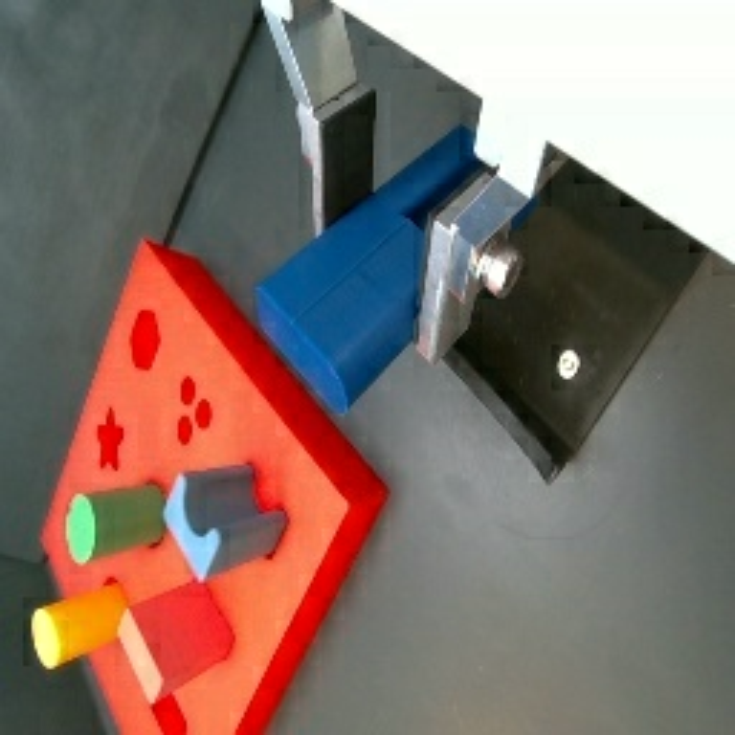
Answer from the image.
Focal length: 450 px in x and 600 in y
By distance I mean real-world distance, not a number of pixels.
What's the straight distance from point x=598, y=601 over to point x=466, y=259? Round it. 18 cm
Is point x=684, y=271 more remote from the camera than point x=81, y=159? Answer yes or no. No
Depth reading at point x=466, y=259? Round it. 11 cm
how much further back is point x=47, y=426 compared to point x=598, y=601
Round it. 20 cm
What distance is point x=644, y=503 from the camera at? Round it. 22 cm
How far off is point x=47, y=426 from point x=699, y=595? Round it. 51 cm
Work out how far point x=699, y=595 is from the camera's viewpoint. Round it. 20 cm
